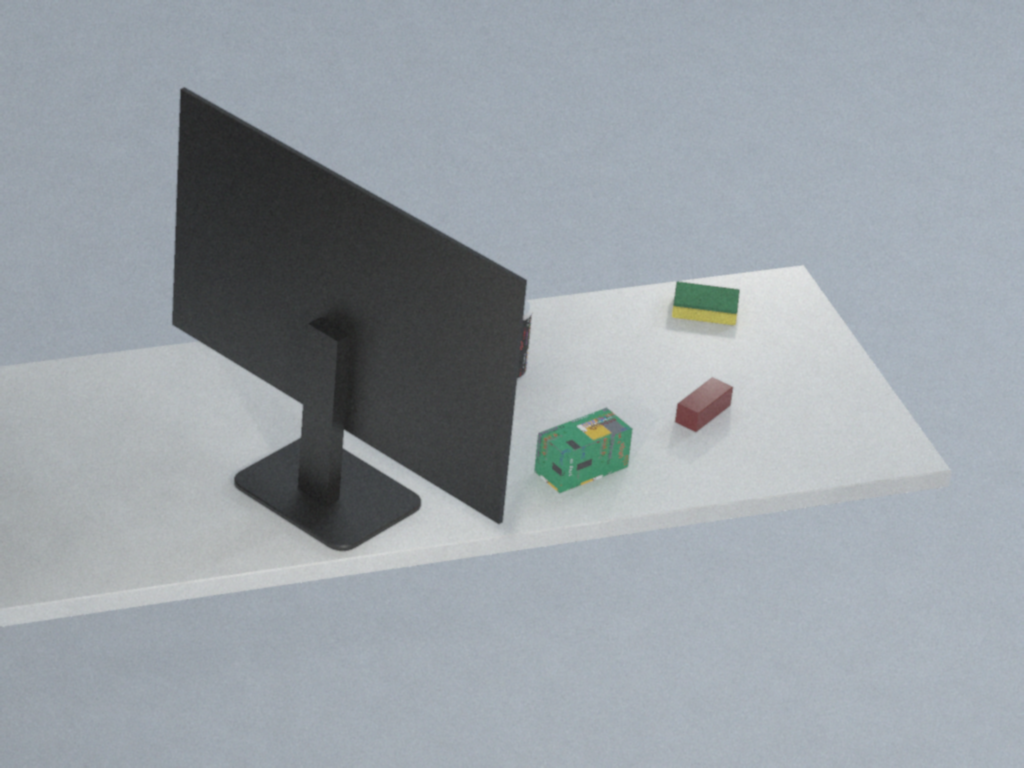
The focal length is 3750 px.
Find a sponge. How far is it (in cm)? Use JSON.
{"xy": [706, 303], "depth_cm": 549.6}
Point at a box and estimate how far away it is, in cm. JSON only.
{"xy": [583, 450], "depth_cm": 511.0}
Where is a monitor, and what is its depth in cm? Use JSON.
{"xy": [344, 329], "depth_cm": 491.2}
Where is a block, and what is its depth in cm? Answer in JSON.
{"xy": [704, 404], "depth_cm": 527.0}
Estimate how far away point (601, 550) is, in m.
6.233
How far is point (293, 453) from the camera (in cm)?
513.6
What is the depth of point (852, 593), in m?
6.192
